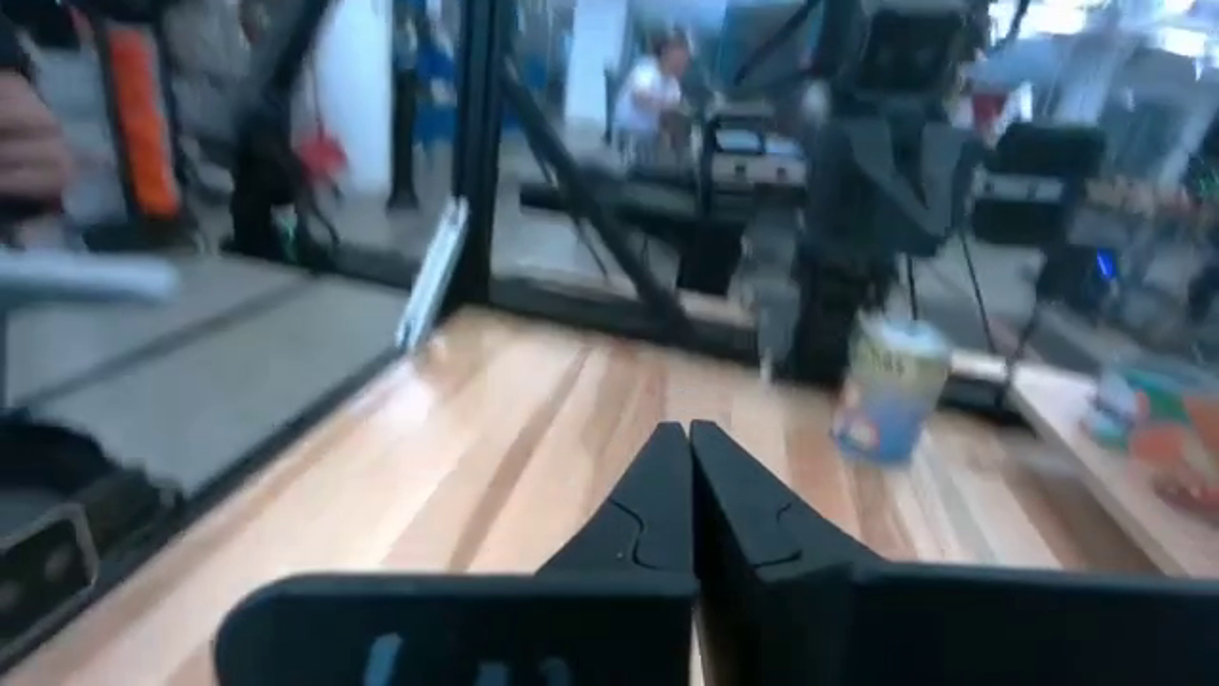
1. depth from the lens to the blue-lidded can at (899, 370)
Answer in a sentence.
The camera sees the blue-lidded can at (899, 370) at a depth of 45.3 cm.
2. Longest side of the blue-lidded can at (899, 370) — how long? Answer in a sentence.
Measured along its longest side, the blue-lidded can at (899, 370) is about 11.4 cm.
